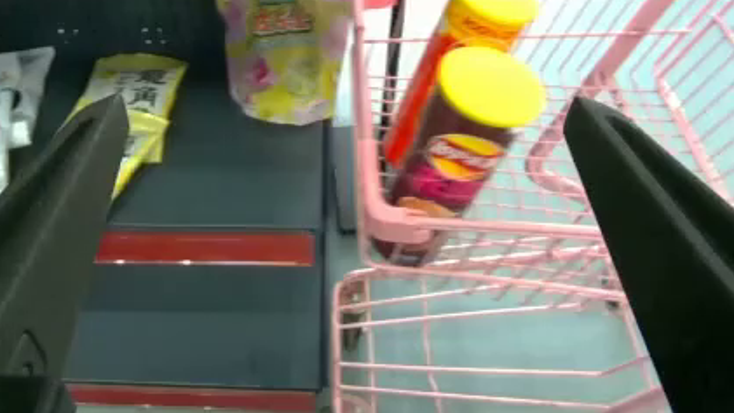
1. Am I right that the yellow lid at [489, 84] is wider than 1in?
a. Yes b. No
a. Yes
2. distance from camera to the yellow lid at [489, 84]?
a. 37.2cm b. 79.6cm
a. 37.2cm
